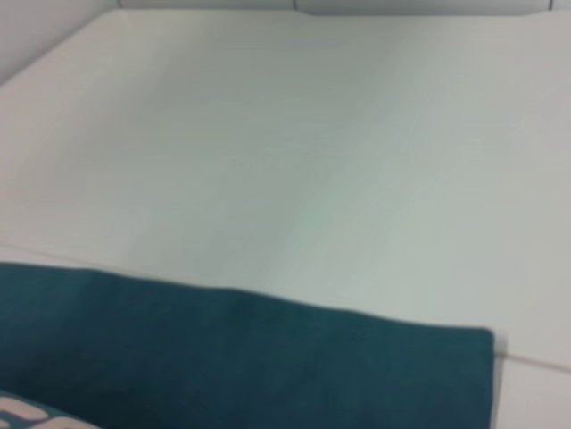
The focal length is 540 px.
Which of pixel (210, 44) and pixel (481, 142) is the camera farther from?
pixel (210, 44)
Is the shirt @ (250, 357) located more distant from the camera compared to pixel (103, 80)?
no
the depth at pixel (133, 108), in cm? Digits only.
74.6
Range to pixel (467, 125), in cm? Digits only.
59.5
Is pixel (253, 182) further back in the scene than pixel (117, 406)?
yes
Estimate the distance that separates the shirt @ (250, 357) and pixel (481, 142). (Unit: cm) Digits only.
33.5
